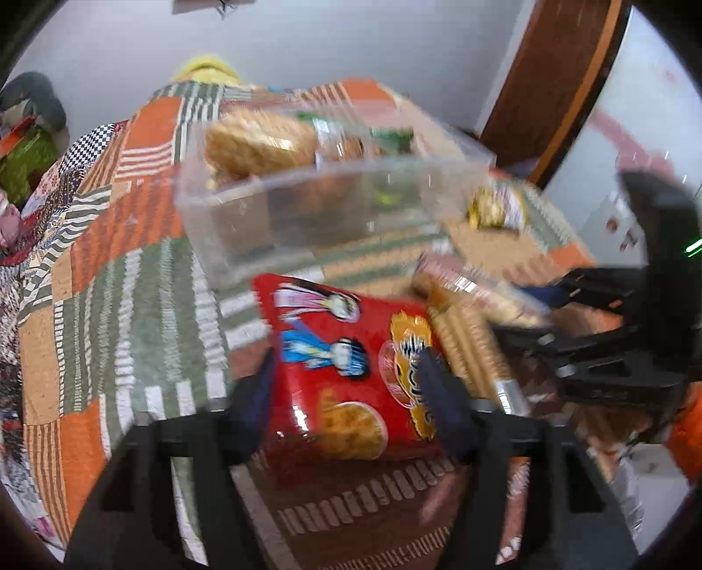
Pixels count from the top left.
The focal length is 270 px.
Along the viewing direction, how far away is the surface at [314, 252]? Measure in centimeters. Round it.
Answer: I'd estimate 20 cm.
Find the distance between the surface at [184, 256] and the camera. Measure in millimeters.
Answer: Somewhere near 189 mm.
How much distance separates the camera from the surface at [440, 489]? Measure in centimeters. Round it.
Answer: It's 10 cm away.
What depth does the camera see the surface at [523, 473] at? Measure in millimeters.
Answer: It's 107 mm away.
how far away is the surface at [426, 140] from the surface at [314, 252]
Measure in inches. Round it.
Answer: Best guess: 8 in.
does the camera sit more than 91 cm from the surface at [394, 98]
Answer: Nope.
